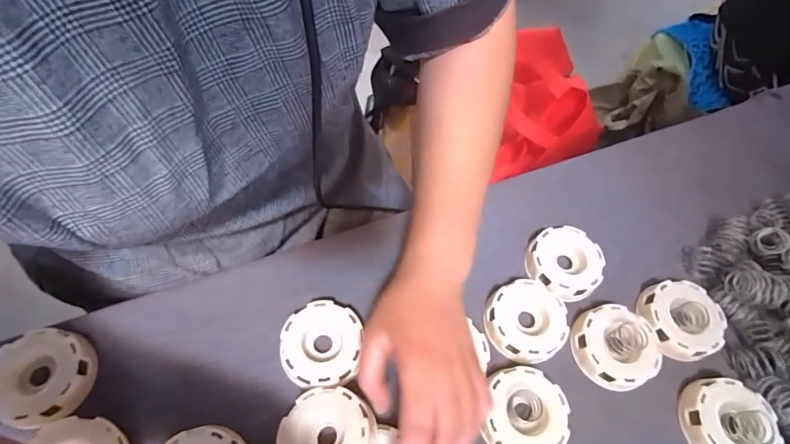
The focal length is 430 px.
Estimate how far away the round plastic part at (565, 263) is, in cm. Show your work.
Edges: (533, 237), (600, 284)
True span: about 7.4 cm
Span in the image = sqrt((600 - 533)^2 + (284 - 237)^2) = 82 px
Distance = focal length * true span / span in the image = 430 * 7.4 / 82 = 38.8 cm
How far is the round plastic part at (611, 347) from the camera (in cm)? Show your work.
Edges: (572, 354), (662, 354)
True span: about 7.5 cm
Span in the image = 662 - 572 = 90 px
Distance = focal length * true span / span in the image = 430 * 7.5 / 90 = 35.8 cm
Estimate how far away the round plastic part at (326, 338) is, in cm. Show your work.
Edges: (321, 299), (321, 387)
True span: about 6.9 cm
Span in the image = 387 - 299 = 88 px
Distance = focal length * true span / span in the image = 430 * 6.9 / 88 = 33.7 cm
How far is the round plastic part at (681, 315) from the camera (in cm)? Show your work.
Edges: (660, 281), (707, 356)
True span: about 7.6 cm
Span in the image = sqrt((707 - 660)^2 + (356 - 281)^2) = 89 px
Distance = focal length * true span / span in the image = 430 * 7.6 / 89 = 36.7 cm
